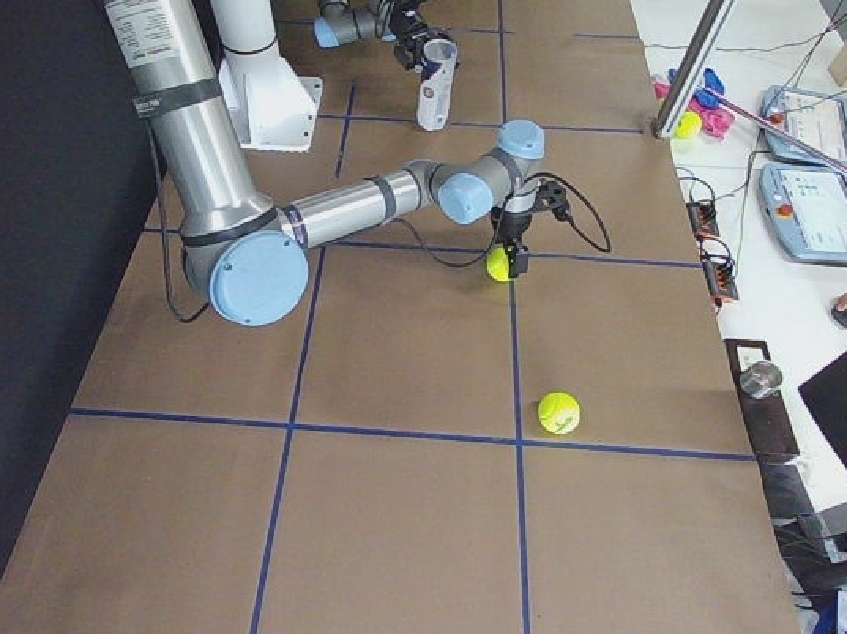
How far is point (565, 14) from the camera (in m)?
1.763
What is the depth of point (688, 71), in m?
1.296
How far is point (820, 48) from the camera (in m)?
1.806
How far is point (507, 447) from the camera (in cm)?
100.4
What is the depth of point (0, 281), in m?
0.960
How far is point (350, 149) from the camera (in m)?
1.417
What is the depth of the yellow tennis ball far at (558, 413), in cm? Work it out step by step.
Edges: (538, 413), (579, 413)
Physical size ≈ 6.7 cm
Size in the image = 579 − 538 = 41 px
Focal length ≈ 580 px
Depth = focal length × physical size ÷ size in the image = 580 × 6.7 ÷ 41 = 94.8 cm
